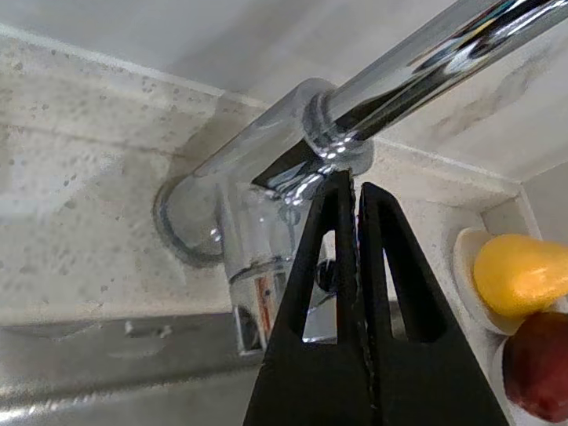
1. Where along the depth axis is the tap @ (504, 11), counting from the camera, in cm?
16.0 centimetres
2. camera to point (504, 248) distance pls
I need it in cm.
45.4 centimetres
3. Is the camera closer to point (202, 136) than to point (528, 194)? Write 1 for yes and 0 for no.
1
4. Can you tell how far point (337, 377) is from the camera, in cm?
8.1 centimetres
